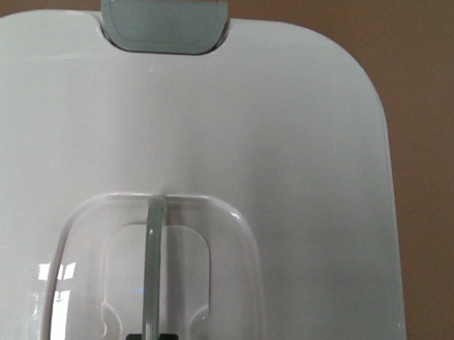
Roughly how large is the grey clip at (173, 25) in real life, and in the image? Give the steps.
Real size ≈ 6.1 cm
Edges: (103, 23), (224, 28)
Size in pixels = sqrt((224 - 103)^2 + (28 - 23)^2) = 121 px
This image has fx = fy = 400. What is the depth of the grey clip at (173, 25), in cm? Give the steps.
Depth = focal length * real size / size in pixels = 400 * 6.1 / 121 = 20.2 cm
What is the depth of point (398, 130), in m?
0.372
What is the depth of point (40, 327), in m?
0.184
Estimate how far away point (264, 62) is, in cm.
20.8
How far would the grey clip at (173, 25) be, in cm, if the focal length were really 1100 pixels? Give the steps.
Depth = focal length * real size / size in pixels = 1100 * 6.1 / 121 = 55.5 cm
